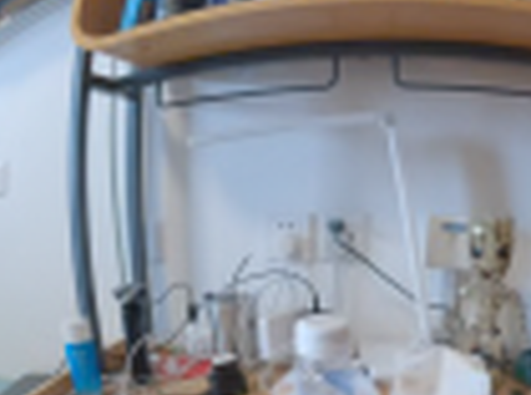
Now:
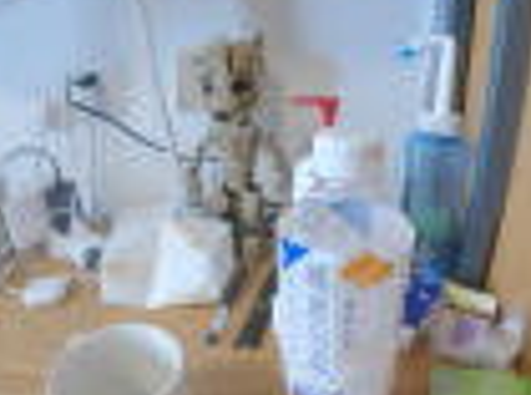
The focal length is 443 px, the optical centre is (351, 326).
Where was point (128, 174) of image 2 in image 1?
[365, 313]
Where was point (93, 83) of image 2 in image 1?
[341, 229]
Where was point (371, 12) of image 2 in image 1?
out of view
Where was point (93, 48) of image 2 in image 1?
[340, 197]
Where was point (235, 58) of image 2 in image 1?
[501, 231]
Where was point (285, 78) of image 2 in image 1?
hidden
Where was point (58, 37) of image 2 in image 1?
[305, 180]
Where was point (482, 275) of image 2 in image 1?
out of view
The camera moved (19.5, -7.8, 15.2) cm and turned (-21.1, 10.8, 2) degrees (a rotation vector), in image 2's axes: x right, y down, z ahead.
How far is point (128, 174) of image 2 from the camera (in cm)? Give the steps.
Same point in image 1: (365, 313)
Lens distortion: too large to triangulate
Depth ≈ 54.5 cm
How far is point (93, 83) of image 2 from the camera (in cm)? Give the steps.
Same point in image 1: (341, 229)
Lens distortion: too large to triangulate
Depth ≈ 44.7 cm
